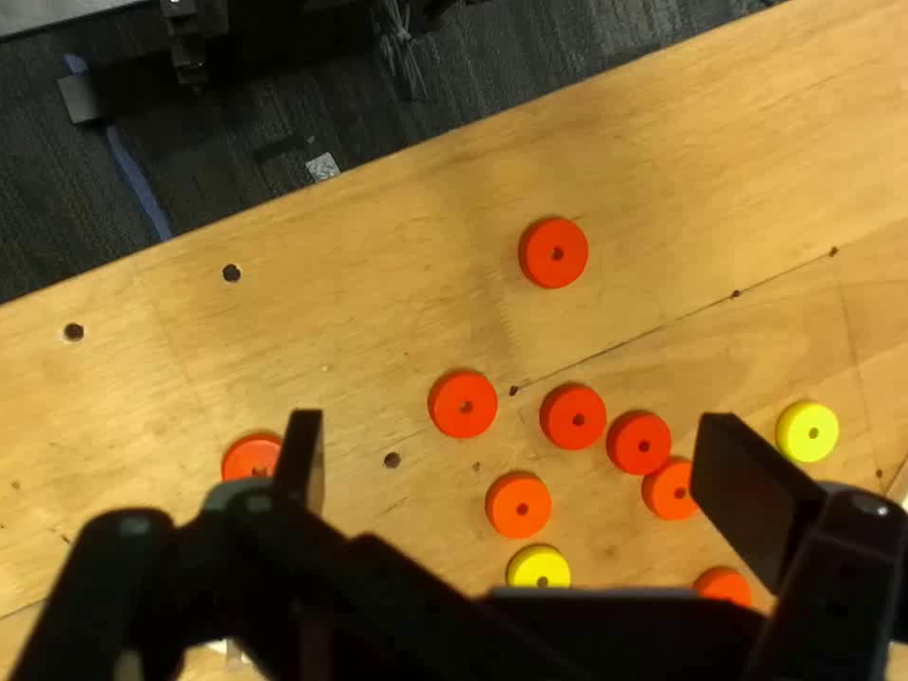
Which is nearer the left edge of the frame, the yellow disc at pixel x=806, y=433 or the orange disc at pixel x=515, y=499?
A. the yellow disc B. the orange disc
B. the orange disc
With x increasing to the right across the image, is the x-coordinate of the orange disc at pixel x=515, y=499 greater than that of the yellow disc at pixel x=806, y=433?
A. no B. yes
A. no
